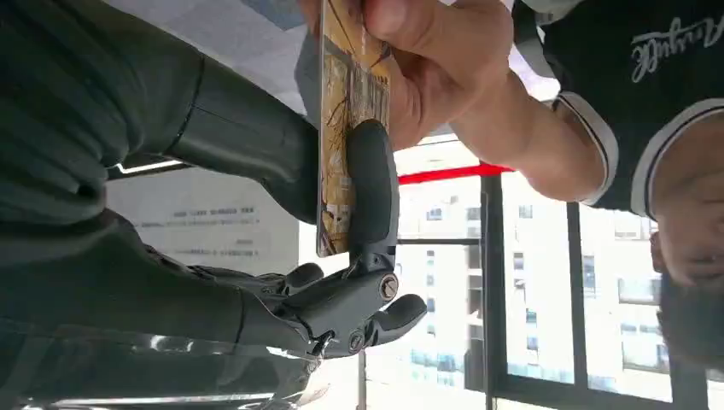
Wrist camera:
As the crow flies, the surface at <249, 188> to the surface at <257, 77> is 1.05m.
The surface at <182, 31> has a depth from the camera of 2.02m.
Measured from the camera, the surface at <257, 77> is 2.60m away.
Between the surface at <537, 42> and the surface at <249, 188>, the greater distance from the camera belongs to the surface at <249, 188>.
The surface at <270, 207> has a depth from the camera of 3.19m.
